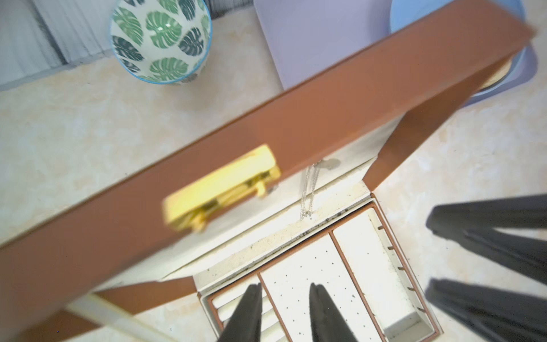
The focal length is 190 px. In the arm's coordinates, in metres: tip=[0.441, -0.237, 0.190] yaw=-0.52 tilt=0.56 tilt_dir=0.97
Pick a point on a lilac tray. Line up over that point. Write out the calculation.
Lilac tray: pixel (314, 31)
Going straight down, the gripper lands at: (275, 239)
Offset right in the image ~ 0.062 m
Offset up in the image ~ 0.279 m
Image right, in the arm's axes = (cos(yaw), sin(yaw)) = (cos(-0.52), sin(-0.52)) = (0.868, -0.497)
Image up, in the arm's axes = (-sin(yaw), cos(yaw)) = (0.497, 0.868)
Move = offset right * image right + offset up * image up = 0.062 * (0.868, -0.497) + 0.279 * (0.497, 0.868) = (0.192, 0.211) m
Target = tip + move = (0.441, -0.237) + (0.192, 0.211) = (0.633, -0.026) m
Length of the move = sqrt(0.192**2 + 0.211**2) = 0.285 m
Lined up before moving (within 0.02 m)? 0.285 >= 0.02, so no
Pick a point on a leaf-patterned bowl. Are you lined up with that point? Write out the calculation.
Leaf-patterned bowl: pixel (160, 31)
Going straight down, the gripper lands at: (275, 239)
Offset right in the image ~ -0.158 m
Offset up in the image ~ 0.261 m
Image right, in the arm's axes = (cos(yaw), sin(yaw)) = (cos(-0.52), sin(-0.52)) = (0.868, -0.497)
Image up, in the arm's axes = (-sin(yaw), cos(yaw)) = (0.497, 0.868)
Move = offset right * image right + offset up * image up = -0.158 * (0.868, -0.497) + 0.261 * (0.497, 0.868) = (-0.007, 0.305) m
Target = tip + move = (0.441, -0.237) + (-0.007, 0.305) = (0.434, 0.068) m
Length of the move = sqrt((-0.007)**2 + 0.305**2) = 0.305 m
Lined up (within 0.02 m)? 0.305 >= 0.02, so no
